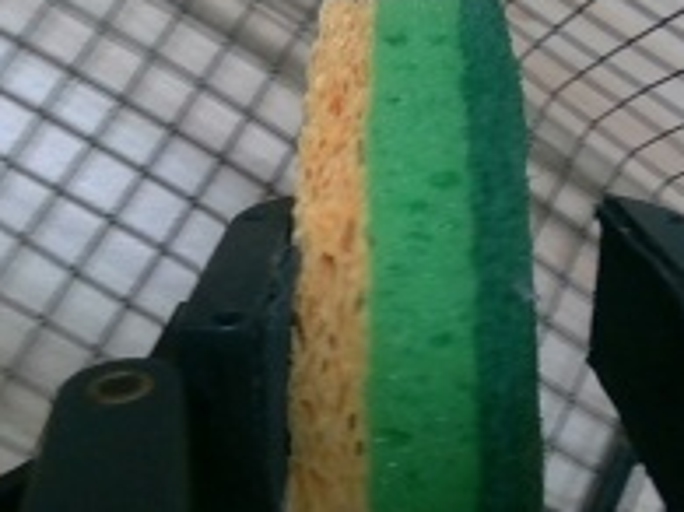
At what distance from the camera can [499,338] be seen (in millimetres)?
80

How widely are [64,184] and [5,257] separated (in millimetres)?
20

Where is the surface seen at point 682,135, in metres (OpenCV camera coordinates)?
(0.095, -0.034, 0.204)

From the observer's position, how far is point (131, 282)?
0.173 m

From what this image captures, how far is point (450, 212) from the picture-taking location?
8.3 centimetres

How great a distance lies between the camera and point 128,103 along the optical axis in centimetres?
17.9

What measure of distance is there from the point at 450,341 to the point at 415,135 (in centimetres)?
2.4

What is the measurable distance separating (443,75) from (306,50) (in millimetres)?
104

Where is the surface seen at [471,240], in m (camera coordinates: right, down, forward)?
(0.014, -0.002, 0.082)

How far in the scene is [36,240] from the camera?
0.171 metres

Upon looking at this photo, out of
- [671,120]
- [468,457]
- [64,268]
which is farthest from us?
[671,120]

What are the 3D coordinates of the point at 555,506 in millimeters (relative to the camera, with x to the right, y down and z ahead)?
(52, 60, 185)

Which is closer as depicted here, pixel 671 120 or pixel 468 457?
pixel 468 457

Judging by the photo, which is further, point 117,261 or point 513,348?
point 117,261

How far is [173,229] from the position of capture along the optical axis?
0.176 meters

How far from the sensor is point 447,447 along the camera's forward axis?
0.079 m

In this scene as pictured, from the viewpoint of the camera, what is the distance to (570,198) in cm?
19.5

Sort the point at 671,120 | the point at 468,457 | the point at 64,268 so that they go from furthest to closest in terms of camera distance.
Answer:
the point at 671,120, the point at 64,268, the point at 468,457

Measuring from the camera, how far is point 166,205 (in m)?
0.177

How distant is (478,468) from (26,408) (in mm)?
118

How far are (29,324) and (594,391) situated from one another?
0.436ft
